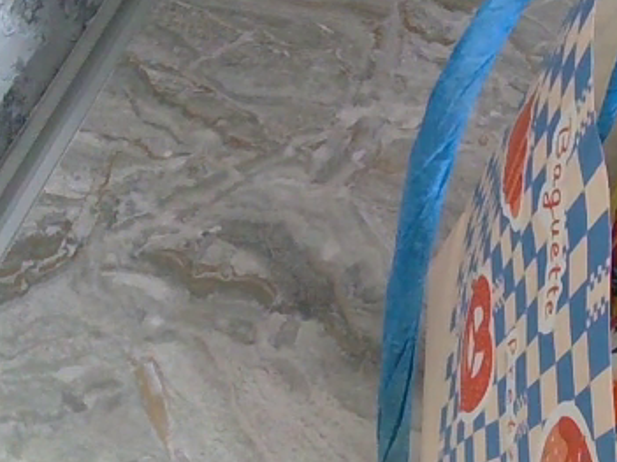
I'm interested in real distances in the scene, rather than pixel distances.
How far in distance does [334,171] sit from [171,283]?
13.1 centimetres

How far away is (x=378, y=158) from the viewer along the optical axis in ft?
1.557

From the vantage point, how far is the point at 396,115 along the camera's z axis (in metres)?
0.494

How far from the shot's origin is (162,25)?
0.514m

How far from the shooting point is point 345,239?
1.456ft

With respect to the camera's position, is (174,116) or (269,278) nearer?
(269,278)

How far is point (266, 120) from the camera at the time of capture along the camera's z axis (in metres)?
0.482

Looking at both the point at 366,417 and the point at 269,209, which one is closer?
the point at 366,417

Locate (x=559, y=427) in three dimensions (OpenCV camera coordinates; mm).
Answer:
(54, 42, 141)

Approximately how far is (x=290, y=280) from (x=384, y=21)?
0.227 meters

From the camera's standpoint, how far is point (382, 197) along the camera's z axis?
1.512 feet

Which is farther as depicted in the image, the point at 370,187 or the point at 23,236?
the point at 370,187

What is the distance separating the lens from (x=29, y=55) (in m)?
0.505

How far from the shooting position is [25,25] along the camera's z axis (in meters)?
0.490

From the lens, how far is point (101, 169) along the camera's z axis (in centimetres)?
45.6

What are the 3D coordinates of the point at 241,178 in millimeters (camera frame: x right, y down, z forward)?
(-42, -34, 460)

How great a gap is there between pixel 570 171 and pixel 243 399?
10.80 inches

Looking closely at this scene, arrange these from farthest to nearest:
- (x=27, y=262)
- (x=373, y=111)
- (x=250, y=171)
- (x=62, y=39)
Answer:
(x=62, y=39) → (x=373, y=111) → (x=250, y=171) → (x=27, y=262)

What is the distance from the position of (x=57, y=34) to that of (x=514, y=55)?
0.341 metres

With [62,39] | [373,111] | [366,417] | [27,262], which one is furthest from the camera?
[62,39]

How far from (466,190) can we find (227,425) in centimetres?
22.0

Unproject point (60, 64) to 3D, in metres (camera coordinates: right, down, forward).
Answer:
(-0.185, -0.125, 0.549)

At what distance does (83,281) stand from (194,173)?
0.098 metres
